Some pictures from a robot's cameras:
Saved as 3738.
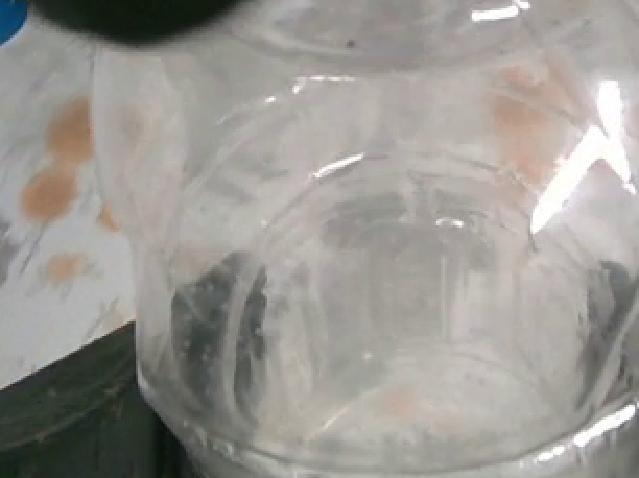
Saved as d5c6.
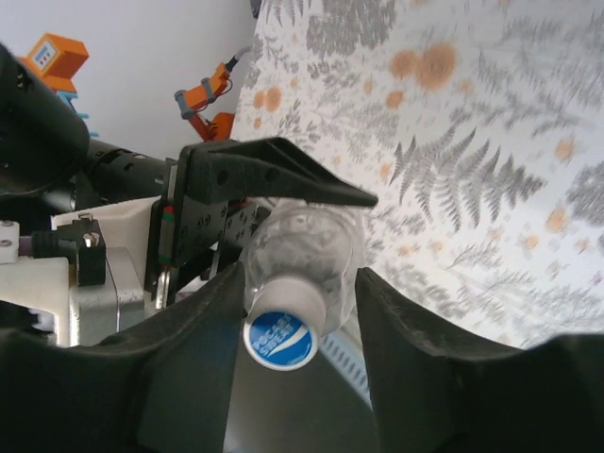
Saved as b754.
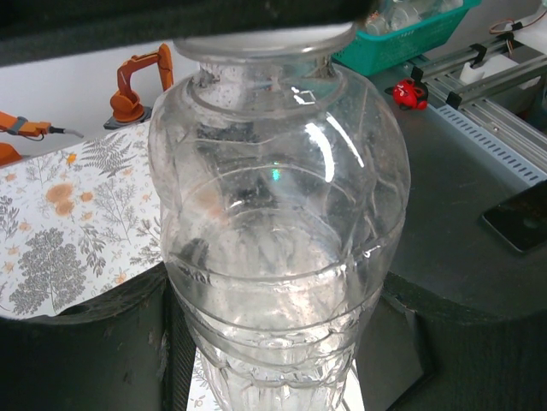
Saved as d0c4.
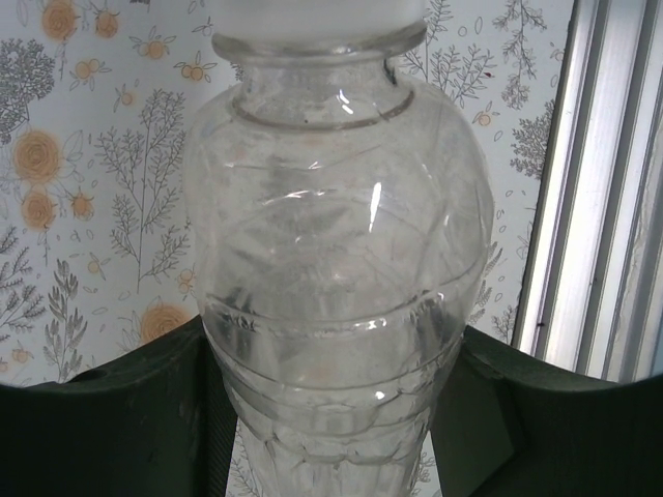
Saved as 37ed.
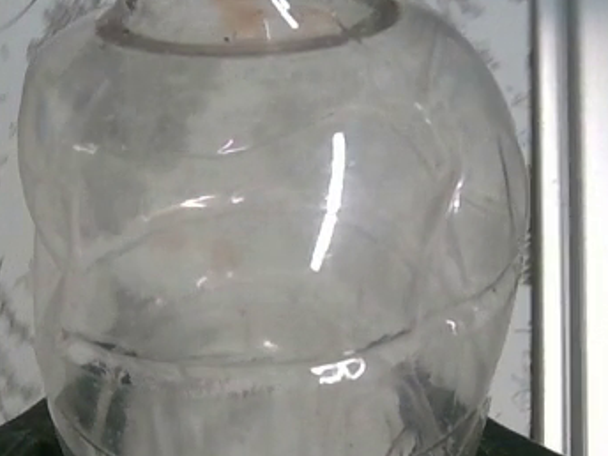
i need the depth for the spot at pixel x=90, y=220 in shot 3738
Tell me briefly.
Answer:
It's 43.6cm away.
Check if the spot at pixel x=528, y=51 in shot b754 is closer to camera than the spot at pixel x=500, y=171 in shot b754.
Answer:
No.
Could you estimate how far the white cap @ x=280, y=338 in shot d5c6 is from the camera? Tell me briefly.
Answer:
The depth is 13.6cm.
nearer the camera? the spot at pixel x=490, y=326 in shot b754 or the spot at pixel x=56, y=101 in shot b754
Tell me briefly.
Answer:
It looks like the spot at pixel x=490, y=326 in shot b754 is nearer.
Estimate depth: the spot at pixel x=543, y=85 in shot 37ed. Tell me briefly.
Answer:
I'd say 33.2cm.
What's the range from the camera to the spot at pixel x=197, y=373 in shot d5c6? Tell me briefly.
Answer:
It's roughly 8.4cm from the lens.
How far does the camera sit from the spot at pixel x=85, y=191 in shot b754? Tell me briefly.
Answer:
That's 59.2cm.
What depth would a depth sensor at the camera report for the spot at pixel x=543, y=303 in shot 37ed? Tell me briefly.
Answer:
The camera is 31.4cm from the spot at pixel x=543, y=303 in shot 37ed.
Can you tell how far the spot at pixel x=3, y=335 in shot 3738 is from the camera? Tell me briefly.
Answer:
It's roughly 41.9cm from the lens.
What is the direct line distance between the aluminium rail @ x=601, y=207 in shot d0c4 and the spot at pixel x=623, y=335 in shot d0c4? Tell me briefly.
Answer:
Around 9.0cm.
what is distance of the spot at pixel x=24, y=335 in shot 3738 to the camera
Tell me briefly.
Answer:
Close to 41.8cm.
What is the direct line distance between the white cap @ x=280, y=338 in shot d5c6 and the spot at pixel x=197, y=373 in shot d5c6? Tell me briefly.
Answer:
Roughly 5.4cm.
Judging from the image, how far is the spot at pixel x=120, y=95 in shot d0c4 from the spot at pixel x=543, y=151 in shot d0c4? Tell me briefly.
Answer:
31.1cm or so.
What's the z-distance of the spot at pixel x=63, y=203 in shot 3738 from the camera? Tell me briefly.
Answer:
44.1cm from the camera.
